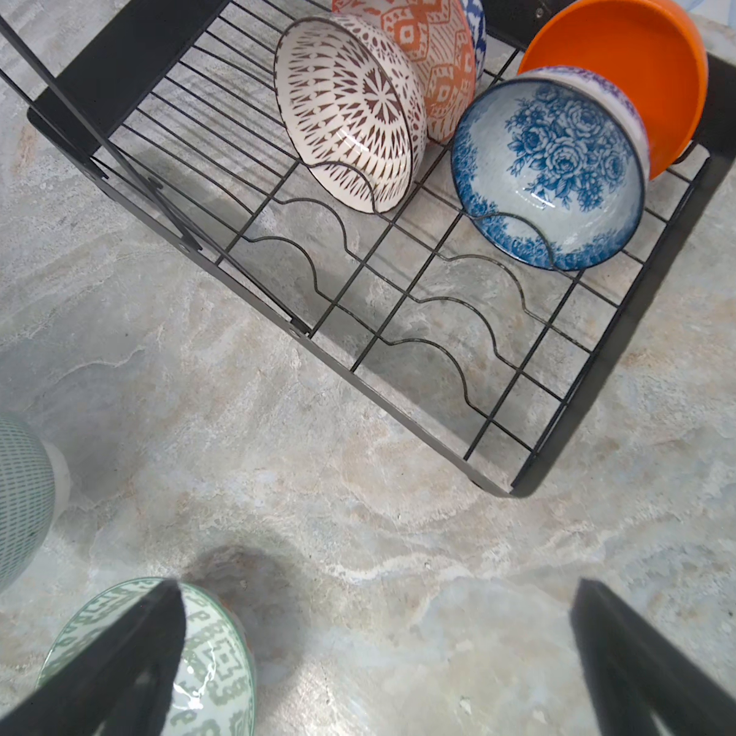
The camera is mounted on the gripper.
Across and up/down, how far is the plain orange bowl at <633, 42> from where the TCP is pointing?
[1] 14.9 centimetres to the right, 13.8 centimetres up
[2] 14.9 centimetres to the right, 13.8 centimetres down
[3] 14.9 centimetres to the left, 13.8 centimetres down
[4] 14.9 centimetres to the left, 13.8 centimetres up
[1]
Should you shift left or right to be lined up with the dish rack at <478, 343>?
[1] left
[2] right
[2]
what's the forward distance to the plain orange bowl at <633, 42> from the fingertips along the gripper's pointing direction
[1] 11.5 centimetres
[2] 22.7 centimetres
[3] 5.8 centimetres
[2]
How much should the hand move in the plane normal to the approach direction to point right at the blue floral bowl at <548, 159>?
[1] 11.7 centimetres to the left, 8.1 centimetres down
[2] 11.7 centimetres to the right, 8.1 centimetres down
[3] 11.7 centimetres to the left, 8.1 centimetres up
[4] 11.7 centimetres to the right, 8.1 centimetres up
[4]
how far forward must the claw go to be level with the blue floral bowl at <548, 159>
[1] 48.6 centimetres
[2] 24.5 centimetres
[2]
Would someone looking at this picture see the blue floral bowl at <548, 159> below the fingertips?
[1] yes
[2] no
[2]
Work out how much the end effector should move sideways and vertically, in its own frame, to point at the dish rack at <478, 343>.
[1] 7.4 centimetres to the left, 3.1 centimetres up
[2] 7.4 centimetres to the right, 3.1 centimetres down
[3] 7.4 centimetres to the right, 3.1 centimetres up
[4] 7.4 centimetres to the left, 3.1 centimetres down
[2]
